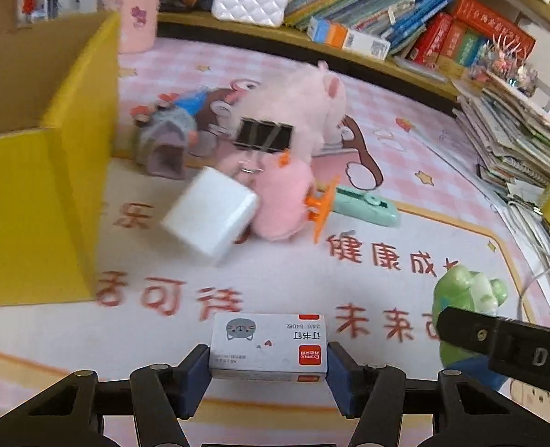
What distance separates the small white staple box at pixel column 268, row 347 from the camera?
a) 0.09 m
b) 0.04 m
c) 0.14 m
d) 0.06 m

c) 0.14 m

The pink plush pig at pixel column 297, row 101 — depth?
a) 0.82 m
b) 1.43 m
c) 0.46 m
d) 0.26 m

d) 0.26 m

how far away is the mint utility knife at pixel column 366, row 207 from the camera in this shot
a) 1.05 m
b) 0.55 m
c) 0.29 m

c) 0.29 m

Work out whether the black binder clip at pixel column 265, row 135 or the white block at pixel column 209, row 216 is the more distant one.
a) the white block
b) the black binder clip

b) the black binder clip

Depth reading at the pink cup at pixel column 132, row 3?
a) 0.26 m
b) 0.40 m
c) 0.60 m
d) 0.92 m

b) 0.40 m

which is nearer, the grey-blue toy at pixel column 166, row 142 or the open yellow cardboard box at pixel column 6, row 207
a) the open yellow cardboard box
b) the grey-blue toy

a) the open yellow cardboard box

